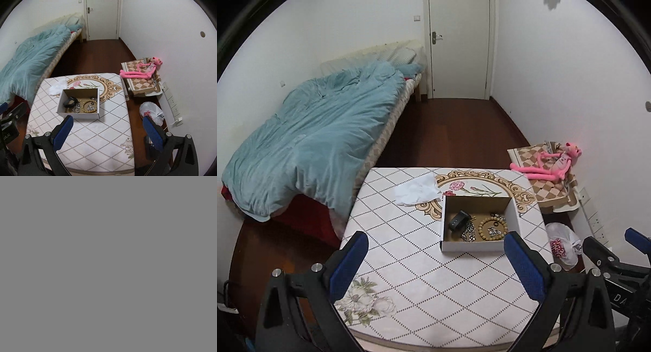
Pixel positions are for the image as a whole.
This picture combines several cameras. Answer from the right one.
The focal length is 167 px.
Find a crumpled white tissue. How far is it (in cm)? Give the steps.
Location: (416, 191)
Endpoints: (395, 198), (437, 184)
Apparent span = sqrt((437 - 395)^2 + (198 - 184)^2) = 44 px
Actual span ≈ 13.1 cm
Distance from the camera = focal length * actual span / apparent span = 167 * 13.1 / 44 = 49.7 cm
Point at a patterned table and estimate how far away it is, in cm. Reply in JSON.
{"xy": [407, 260], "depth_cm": 35.5}
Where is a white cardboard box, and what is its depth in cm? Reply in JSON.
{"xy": [477, 245], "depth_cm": 32.8}
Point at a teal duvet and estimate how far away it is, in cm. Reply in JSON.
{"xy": [306, 141], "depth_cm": 41.3}
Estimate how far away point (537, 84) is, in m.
0.973
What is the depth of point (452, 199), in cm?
40.1
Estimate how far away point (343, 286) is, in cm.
6.7
